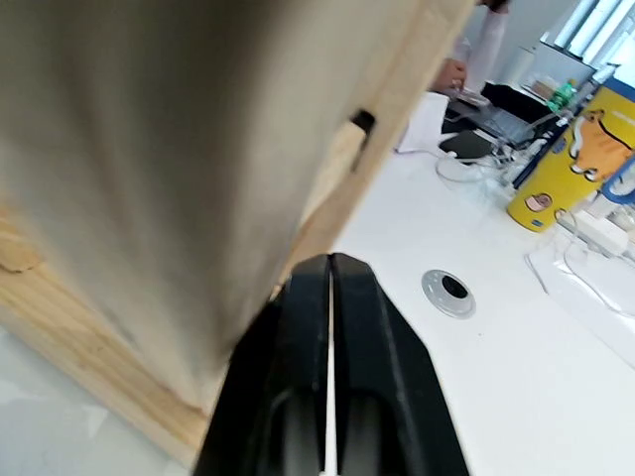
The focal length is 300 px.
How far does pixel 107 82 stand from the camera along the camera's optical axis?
61 millimetres

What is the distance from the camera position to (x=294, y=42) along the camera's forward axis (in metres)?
0.078

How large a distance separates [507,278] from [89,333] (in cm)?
39.8

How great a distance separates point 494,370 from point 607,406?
118 millimetres

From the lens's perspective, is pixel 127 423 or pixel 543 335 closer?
pixel 127 423

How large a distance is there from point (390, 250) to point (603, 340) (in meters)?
0.259

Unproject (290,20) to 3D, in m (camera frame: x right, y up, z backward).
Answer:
(-0.008, 0.057, -0.074)

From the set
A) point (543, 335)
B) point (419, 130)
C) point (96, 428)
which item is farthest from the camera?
point (419, 130)

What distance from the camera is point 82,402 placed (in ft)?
0.515

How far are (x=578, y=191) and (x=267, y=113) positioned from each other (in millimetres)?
502

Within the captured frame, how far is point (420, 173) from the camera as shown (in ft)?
1.621

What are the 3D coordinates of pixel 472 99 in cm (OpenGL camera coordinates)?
(45.8, 46.4, -92.0)

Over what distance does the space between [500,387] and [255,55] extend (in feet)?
0.932

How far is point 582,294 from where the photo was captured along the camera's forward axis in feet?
1.268

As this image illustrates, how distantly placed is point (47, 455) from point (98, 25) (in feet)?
0.597

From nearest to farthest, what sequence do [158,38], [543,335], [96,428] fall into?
[158,38] < [96,428] < [543,335]

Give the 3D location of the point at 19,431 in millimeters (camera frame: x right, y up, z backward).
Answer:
(-145, -87, -140)

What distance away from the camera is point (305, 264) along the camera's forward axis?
0.292 ft

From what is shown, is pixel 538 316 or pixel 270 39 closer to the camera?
pixel 270 39

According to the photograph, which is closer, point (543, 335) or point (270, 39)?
point (270, 39)

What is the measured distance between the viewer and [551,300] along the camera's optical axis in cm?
35.4

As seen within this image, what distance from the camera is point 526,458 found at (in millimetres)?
210

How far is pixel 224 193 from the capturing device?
0.074 meters
